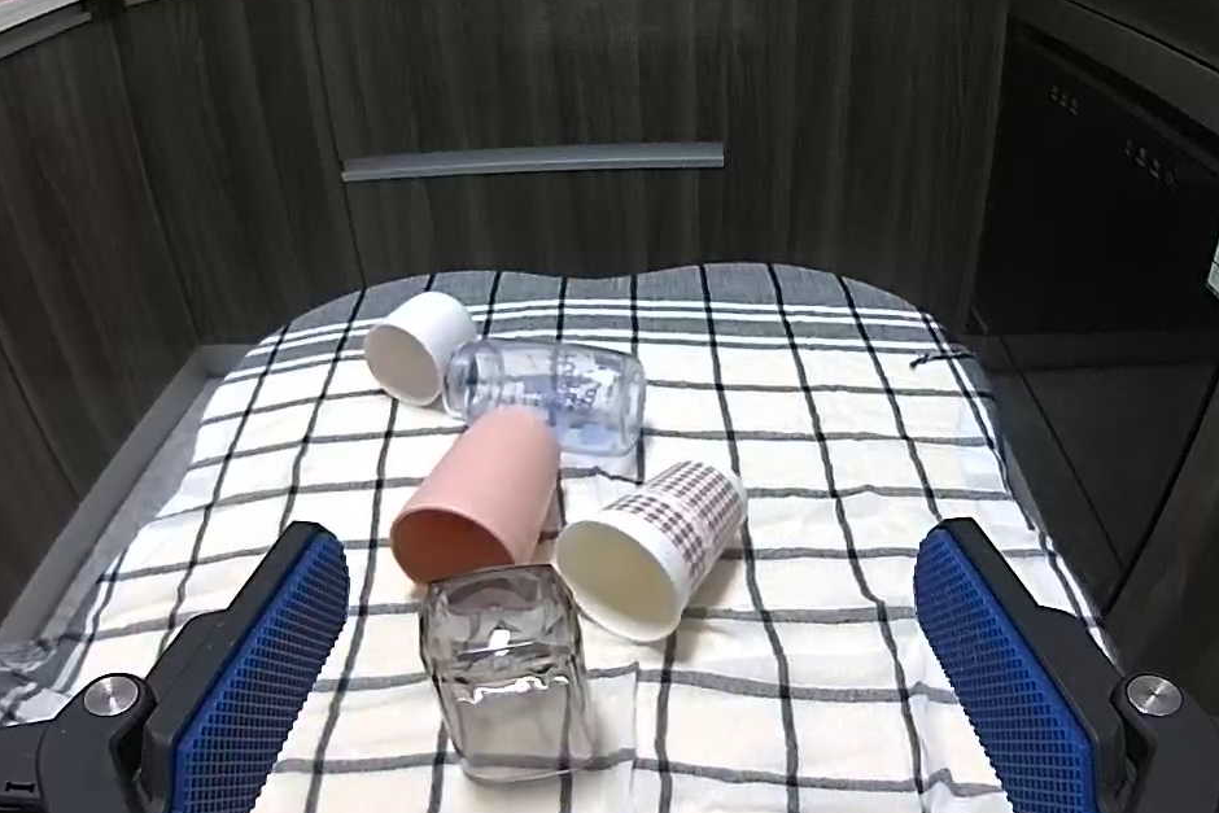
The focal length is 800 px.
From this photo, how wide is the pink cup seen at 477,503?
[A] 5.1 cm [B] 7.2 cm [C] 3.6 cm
B
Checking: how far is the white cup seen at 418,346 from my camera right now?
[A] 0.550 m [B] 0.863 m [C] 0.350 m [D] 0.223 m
A
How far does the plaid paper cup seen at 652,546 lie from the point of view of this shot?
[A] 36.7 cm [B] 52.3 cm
A
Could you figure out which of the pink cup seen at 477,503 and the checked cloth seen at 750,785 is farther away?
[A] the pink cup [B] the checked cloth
A
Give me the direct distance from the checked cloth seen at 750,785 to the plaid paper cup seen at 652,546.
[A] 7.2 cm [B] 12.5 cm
B
